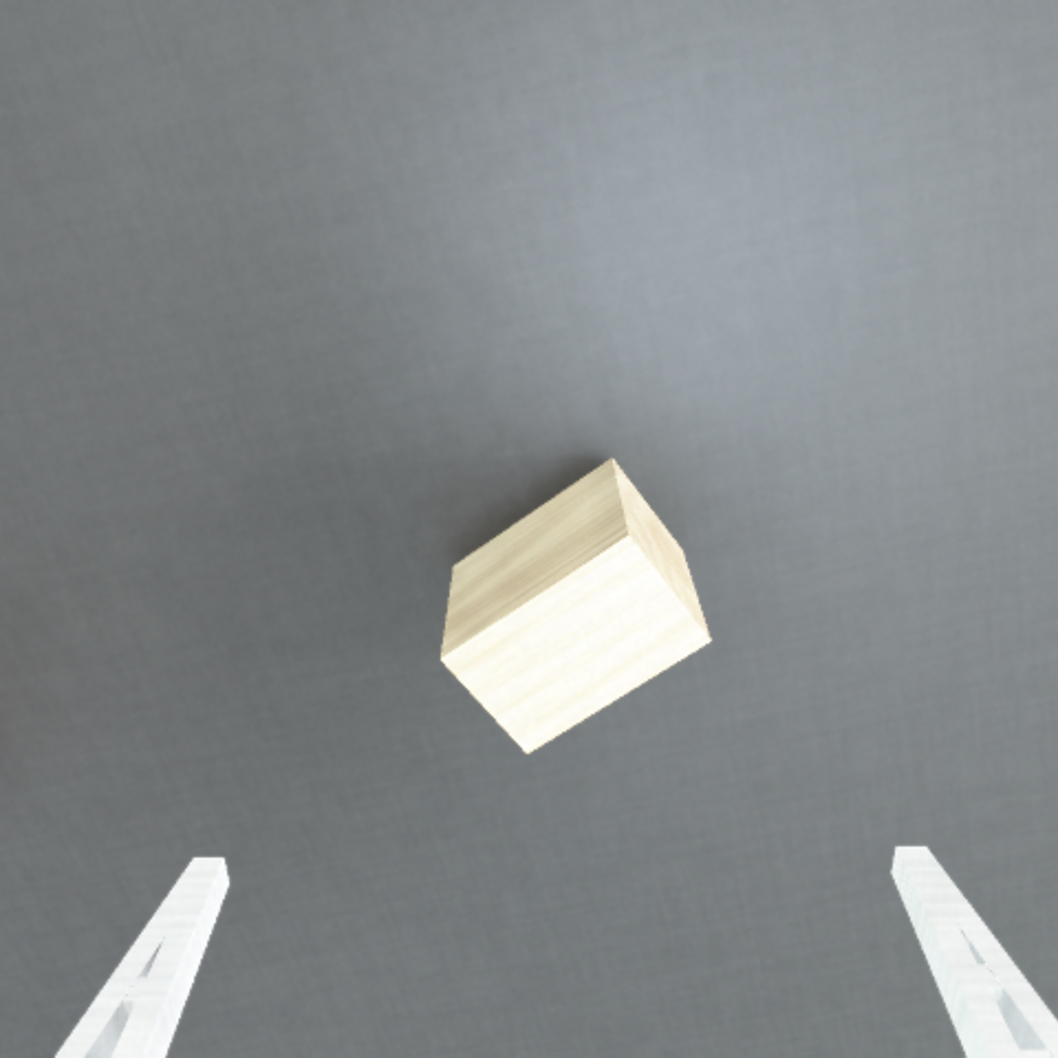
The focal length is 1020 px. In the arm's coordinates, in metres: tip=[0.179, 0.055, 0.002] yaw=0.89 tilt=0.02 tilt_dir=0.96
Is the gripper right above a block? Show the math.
Block: at (571, 609)
Spot straight below the gripper: (551, 673)
Gap right in the picture ~ 0.004 m
Gap up in the picture ~ 0.013 m
Picture right, in the arm's axes = (cos(yaw), sin(yaw)) = (cos(0.89), sin(0.89)) = (0.629, 0.777)
Picture up, in the arm's axes = (-sin(yaw), cos(yaw)) = (-0.777, 0.629)
Move = gap right * picture right + gap up * picture up = 0.004 * (0.629, 0.777) + 0.013 * (-0.777, 0.629) = (-0.008, 0.011) m
New position = tip + move = (0.179, 0.055) + (-0.008, 0.011) = (0.171, 0.066) m
Length of the move = sqrt((-0.008)**2 + 0.011**2) = 0.014 m
Lined up (within 0.02 m)? 0.014 < 0.02, so yes
